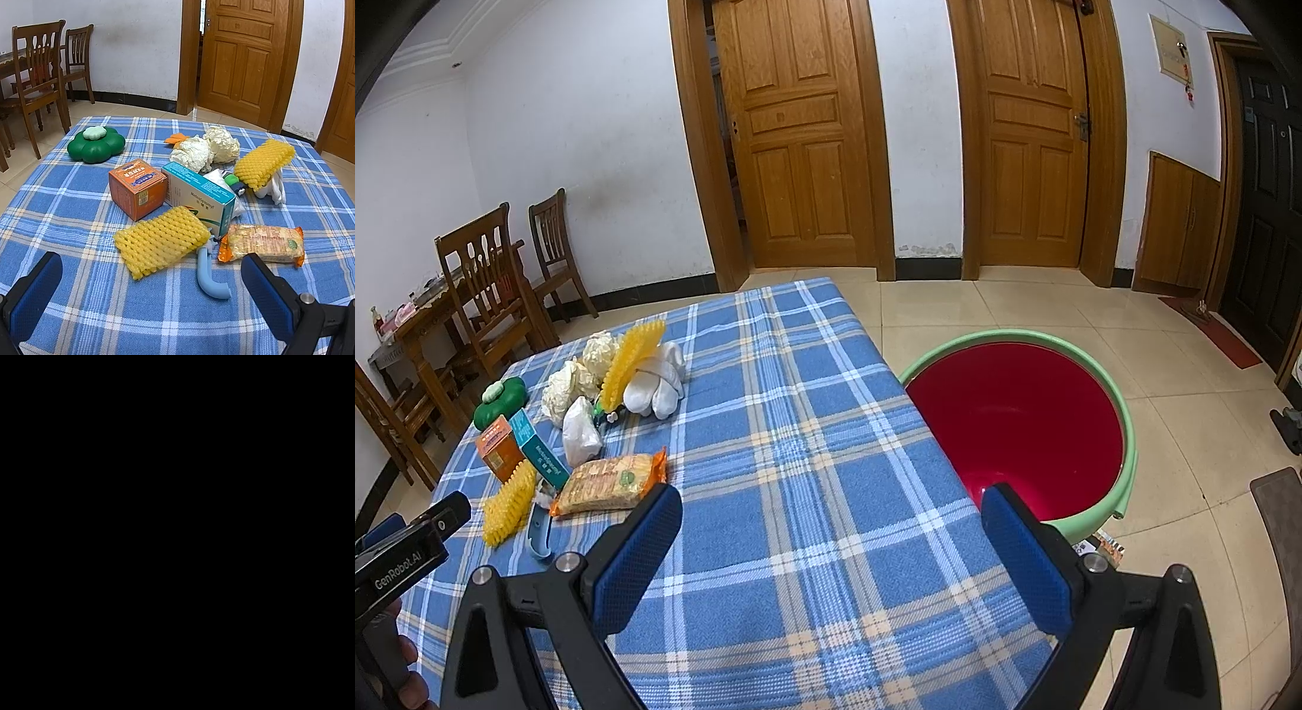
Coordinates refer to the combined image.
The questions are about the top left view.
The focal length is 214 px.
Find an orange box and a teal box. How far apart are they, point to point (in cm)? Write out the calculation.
Orange box: pixel (137, 187), depth ~ 21.3 cm
Teal box: pixel (197, 197), depth ~ 20.3 cm
Offset across the image ~ 5.9 cm
Depth offset = 21.3 - 20.3 = 1.0 cm
Total distance = sqrt(offset across the image**2 + depth offset**2) = sqrt(5.9**2 + 1.0**2) = 6.0 cm
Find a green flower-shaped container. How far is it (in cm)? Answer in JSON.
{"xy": [96, 144], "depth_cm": 31.6}
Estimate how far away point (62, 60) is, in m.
2.006
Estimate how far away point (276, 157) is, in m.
0.228
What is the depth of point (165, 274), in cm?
18.9
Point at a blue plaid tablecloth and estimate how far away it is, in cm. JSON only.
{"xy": [94, 313], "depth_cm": 15.7}
